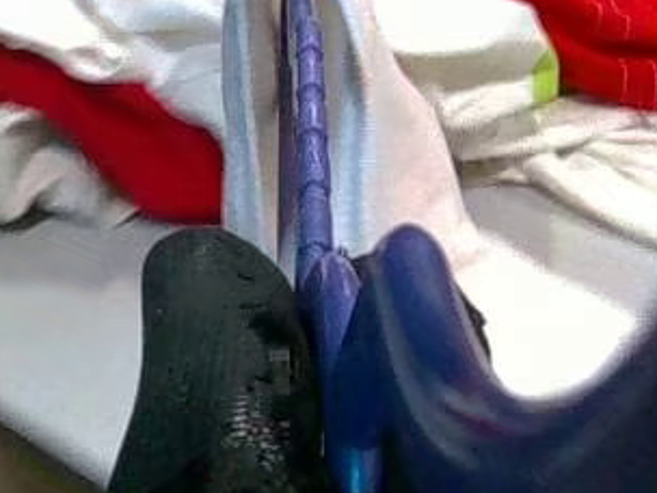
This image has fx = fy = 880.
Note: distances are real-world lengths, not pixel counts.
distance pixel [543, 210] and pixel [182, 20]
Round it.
18 centimeters
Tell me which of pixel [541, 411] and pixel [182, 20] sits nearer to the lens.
pixel [541, 411]
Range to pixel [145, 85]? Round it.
36 centimeters
